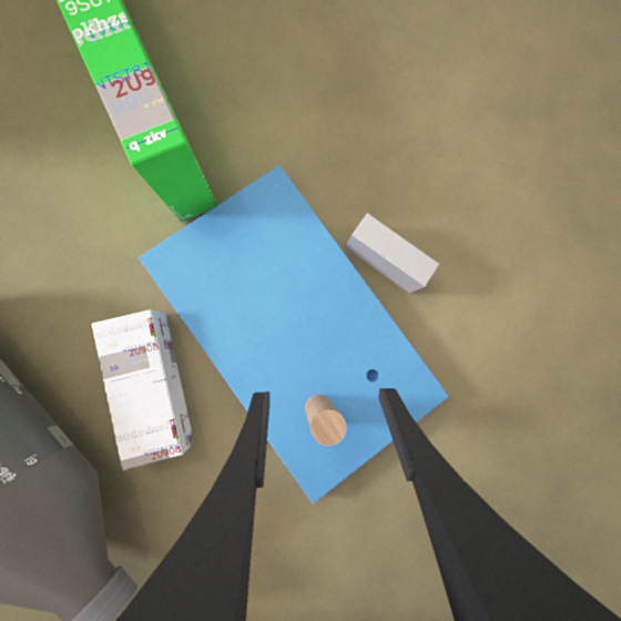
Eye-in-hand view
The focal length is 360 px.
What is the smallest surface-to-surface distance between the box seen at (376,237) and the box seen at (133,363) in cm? approx. 12 centimetres
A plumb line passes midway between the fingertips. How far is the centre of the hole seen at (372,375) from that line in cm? approx. 4 centimetres
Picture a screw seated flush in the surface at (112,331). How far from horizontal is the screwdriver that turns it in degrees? approx. 90°
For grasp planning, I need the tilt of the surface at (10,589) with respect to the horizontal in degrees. approx. 29°
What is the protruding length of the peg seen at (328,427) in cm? approx. 5 centimetres
